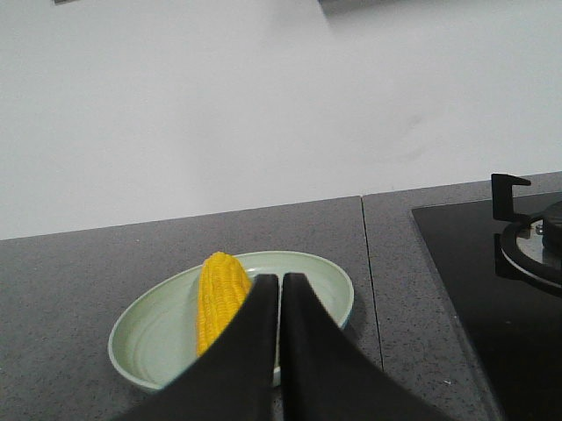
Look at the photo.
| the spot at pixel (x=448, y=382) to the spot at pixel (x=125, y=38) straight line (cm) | 59.8 |
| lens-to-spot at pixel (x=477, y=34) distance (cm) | 55.6 |
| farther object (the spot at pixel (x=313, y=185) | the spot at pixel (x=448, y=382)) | spot at pixel (x=313, y=185) |
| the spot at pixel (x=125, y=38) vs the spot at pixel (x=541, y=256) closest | spot at pixel (x=541, y=256) |
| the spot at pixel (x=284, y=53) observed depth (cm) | 60.0 |
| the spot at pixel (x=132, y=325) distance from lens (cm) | 35.5 |
